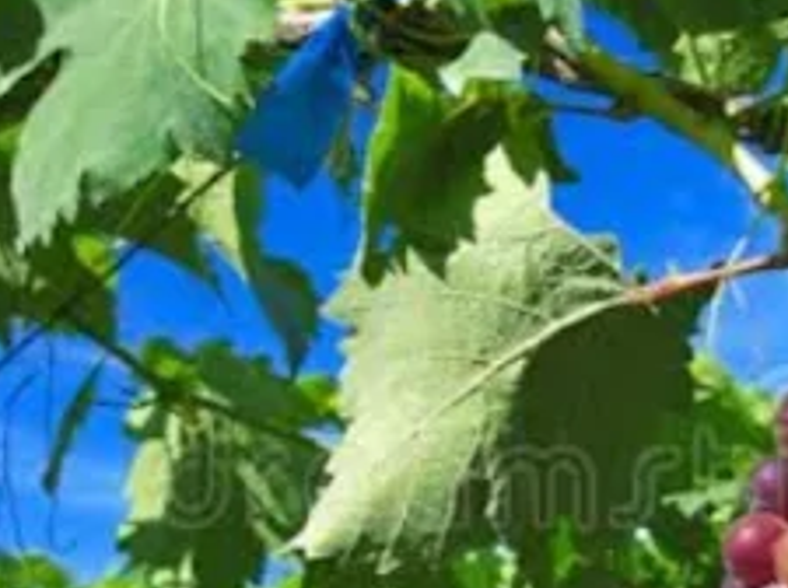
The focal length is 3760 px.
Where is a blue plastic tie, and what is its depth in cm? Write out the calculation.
Location: (302, 106)
Endpoints: (271, 169), (348, 12)
Size in the image = sqrt((348 - 271)^2 + (169 - 12)^2) = 175 px
Actual size ≈ 5.6 cm
Distance = focal length * actual size / size in the image = 3760 * 5.6 / 175 = 120.3 cm
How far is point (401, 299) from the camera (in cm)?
121.9
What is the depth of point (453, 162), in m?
1.237
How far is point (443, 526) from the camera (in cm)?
120.9
